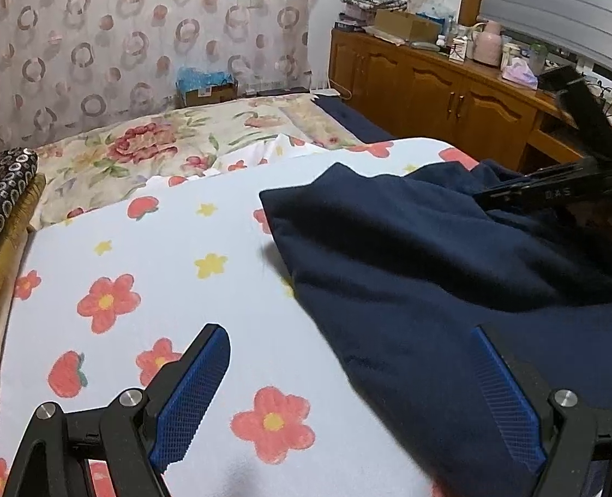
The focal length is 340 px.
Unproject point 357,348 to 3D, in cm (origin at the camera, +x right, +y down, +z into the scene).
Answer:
(2.9, 5.8, 18.8)

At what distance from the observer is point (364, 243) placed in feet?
0.730

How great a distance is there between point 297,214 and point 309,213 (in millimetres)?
11

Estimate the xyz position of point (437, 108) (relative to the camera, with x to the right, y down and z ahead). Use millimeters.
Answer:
(576, -632, 1336)

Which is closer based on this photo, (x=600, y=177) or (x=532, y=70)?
(x=600, y=177)

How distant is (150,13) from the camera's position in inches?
51.67

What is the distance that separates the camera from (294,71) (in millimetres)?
1860

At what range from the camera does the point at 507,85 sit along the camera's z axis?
39.01 inches

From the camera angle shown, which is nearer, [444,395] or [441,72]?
[444,395]

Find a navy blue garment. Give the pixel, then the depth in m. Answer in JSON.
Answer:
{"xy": [437, 268], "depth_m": 0.205}

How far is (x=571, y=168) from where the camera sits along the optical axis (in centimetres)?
19.8

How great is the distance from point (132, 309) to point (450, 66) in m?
1.456

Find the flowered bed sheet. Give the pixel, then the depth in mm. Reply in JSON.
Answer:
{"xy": [166, 257], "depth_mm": 247}

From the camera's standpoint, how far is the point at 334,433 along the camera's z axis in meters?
0.159

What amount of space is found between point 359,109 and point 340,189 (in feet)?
5.982

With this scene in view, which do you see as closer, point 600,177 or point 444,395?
point 444,395

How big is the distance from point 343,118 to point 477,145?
0.568 metres

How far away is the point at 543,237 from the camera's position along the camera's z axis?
0.210m

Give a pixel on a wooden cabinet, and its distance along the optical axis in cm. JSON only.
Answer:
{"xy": [437, 94], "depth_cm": 130.5}

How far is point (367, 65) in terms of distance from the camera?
5.389 ft

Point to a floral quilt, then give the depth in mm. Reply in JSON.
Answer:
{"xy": [155, 148], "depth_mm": 950}
